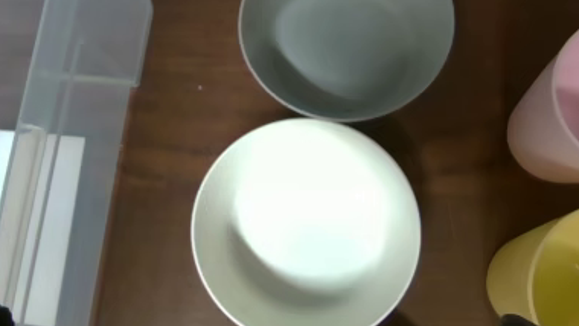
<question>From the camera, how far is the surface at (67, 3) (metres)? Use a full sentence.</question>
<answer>Relative to the camera, the surface at (67, 3) sits at a depth of 0.197 m.</answer>
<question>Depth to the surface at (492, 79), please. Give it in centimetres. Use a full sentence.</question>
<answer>The surface at (492, 79) has a depth from the camera of 31.8 cm.</answer>
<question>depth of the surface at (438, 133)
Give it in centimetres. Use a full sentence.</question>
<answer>The surface at (438, 133) has a depth from the camera of 31.3 cm.</answer>
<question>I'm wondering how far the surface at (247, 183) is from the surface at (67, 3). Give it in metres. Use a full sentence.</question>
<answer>In the real scene, the surface at (67, 3) and the surface at (247, 183) are separated by 0.141 m, point to point.</answer>
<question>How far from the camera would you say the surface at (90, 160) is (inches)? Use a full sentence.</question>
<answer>Along the camera's viewing axis, the surface at (90, 160) is 10.3 in out.</answer>
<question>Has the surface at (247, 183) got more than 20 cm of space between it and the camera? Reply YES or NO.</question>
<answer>YES</answer>
